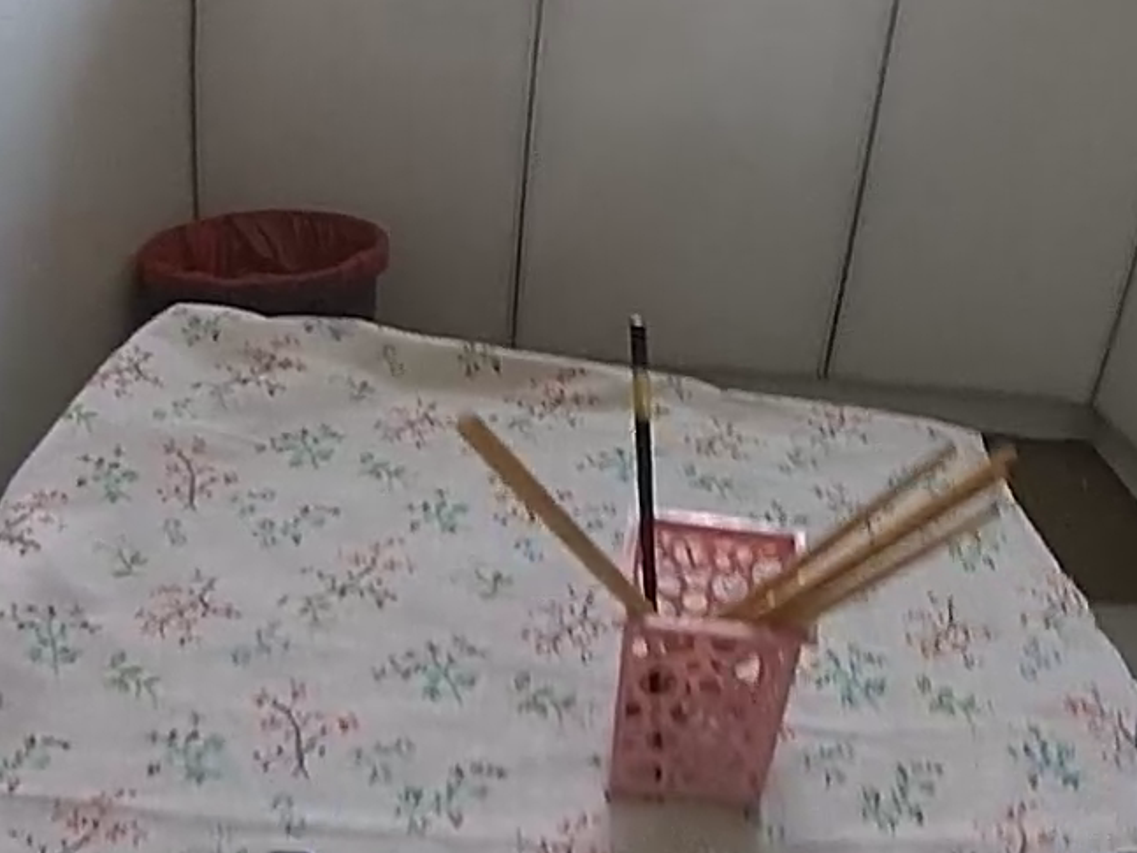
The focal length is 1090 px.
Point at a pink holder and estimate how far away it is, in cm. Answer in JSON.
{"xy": [702, 686], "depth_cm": 42.3}
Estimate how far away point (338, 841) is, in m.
0.413
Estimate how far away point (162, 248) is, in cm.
97.8
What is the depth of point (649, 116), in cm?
115.0
